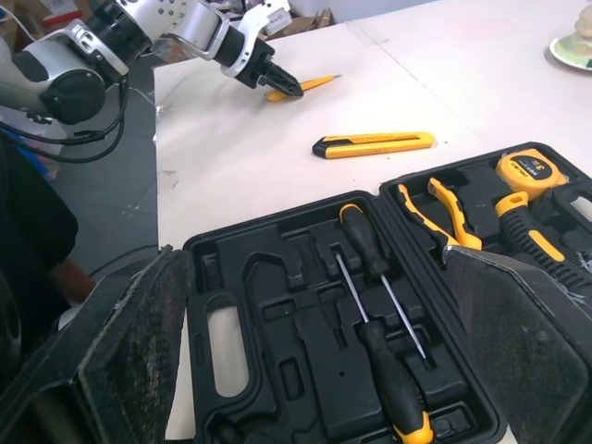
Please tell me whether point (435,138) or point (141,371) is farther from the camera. The farther one is point (435,138).
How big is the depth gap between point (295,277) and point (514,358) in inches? That's about 9.5in.
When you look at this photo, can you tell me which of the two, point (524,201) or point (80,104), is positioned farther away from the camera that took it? My answer is point (80,104).
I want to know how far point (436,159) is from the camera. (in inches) About 16.3in from the camera.
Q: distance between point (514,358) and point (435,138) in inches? I'd say 16.2in.
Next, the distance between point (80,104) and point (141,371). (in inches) 16.0in or so.
